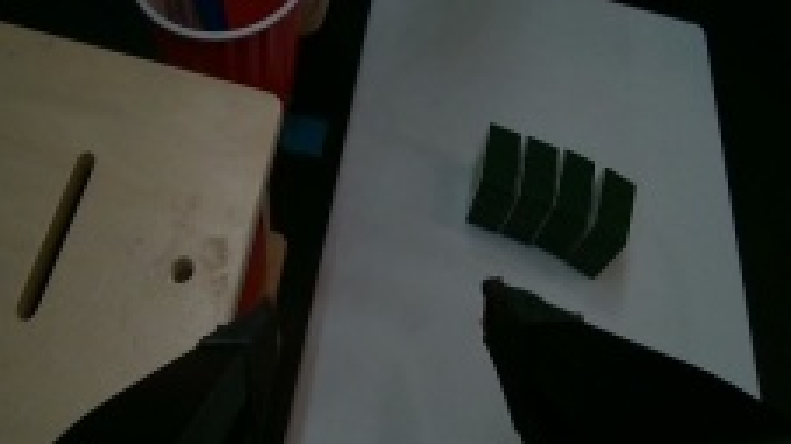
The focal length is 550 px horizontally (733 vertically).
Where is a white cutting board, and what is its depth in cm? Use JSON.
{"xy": [397, 403], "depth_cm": 29.8}
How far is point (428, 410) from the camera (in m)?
0.30
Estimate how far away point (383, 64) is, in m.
0.39
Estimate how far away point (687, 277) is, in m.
0.34
